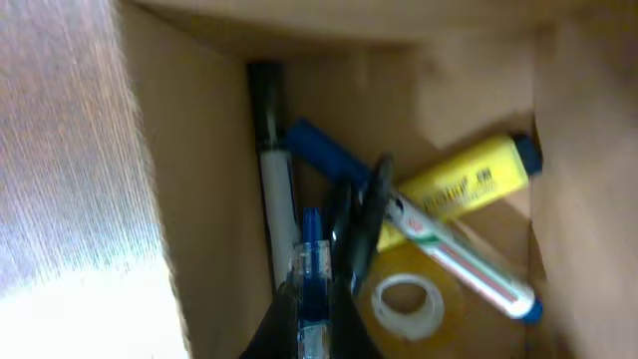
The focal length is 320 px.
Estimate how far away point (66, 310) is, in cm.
19.3
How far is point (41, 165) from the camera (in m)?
0.174
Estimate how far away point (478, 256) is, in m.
0.154
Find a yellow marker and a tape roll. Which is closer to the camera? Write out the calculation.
Yellow marker: at (488, 173), depth ≈ 14.1 cm
Tape roll: at (411, 334), depth ≈ 17.9 cm
Depths: 14.1 < 17.9
Answer: yellow marker
